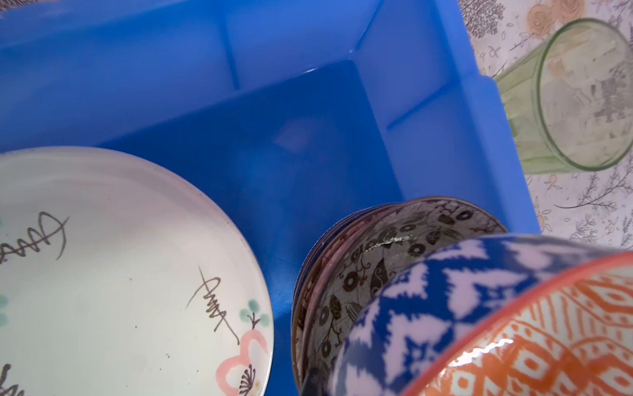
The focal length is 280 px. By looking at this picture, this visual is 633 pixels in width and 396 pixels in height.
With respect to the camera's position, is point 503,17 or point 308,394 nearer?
point 308,394

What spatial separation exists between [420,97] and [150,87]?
5.93 inches

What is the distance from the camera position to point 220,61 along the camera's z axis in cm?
16.6

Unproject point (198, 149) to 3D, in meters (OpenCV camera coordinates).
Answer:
(-0.081, -0.031, 0.206)

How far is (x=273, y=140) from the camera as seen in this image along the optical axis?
215 millimetres

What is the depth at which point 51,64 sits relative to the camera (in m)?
0.123

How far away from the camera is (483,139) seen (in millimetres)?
139

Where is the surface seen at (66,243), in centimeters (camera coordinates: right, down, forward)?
(-13.9, 2.4, 16.5)

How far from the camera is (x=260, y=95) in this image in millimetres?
215

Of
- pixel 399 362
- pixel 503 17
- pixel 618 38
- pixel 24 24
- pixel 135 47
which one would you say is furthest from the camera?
pixel 503 17

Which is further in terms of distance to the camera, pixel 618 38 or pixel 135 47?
pixel 618 38

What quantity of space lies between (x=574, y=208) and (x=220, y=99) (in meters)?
0.340

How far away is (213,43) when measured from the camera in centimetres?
14.9

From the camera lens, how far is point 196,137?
206 mm

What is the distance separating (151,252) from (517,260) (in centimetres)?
18.1

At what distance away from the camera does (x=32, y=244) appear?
162 millimetres

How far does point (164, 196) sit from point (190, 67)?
67 millimetres
